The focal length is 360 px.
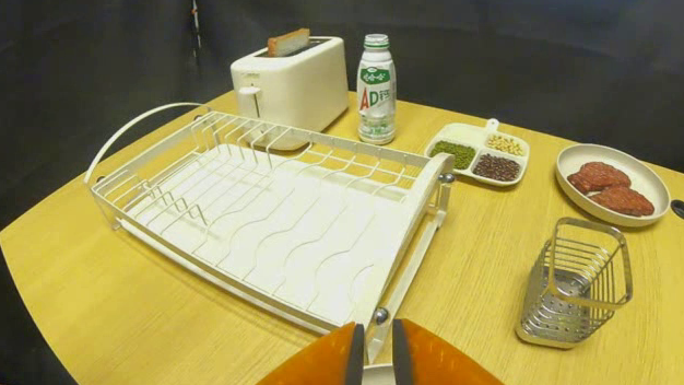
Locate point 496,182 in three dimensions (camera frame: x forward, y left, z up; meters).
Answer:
(0.470, -0.216, 0.016)

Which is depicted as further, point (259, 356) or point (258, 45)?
point (258, 45)

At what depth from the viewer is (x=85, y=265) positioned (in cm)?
37.0

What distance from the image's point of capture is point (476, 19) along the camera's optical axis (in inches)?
23.74

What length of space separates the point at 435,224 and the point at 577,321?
199 millimetres

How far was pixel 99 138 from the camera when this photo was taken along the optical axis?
80.7 cm

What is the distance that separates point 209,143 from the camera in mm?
581

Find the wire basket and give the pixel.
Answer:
[576, 296]

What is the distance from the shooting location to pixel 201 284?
35.3 cm

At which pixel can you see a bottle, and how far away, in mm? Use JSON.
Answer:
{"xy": [376, 89], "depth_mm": 517}

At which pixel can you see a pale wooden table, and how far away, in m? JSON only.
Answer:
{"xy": [133, 314], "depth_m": 0.311}

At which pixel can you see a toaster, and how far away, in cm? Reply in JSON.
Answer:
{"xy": [290, 83], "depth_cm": 49.1}

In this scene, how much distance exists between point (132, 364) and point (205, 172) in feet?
1.110

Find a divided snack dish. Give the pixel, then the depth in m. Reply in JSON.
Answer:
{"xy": [481, 154], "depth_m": 0.532}

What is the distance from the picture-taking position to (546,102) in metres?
0.634

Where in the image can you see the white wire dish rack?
[264,213]

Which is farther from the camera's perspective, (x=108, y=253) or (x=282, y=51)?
(x=282, y=51)

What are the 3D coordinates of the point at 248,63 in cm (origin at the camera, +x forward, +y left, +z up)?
(48.6, 14.2, 21.4)

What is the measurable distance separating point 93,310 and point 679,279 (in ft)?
2.297

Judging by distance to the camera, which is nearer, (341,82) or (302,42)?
(302,42)

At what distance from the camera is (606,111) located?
22.47 inches

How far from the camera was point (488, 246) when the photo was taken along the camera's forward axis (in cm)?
38.3

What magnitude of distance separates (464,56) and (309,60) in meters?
0.354
